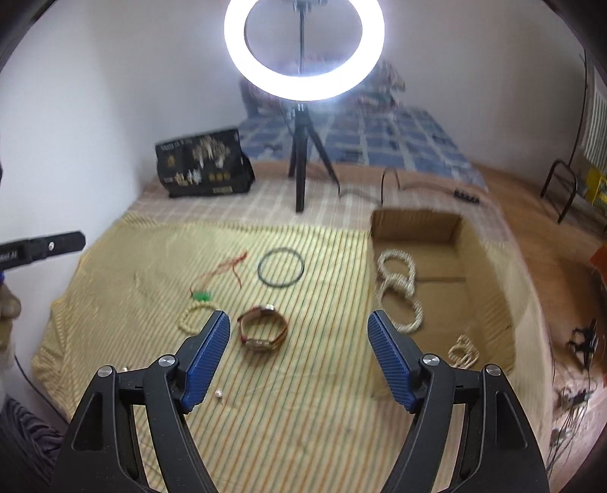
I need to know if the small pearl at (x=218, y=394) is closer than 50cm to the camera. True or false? true
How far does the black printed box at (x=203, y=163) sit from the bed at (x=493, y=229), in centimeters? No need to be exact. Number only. 65
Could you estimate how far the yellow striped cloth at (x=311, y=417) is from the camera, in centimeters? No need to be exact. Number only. 21
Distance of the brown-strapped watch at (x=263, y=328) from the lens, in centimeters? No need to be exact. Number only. 28
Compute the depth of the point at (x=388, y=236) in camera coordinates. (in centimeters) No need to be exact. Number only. 36
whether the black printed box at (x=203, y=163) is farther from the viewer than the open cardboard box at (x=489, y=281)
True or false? true
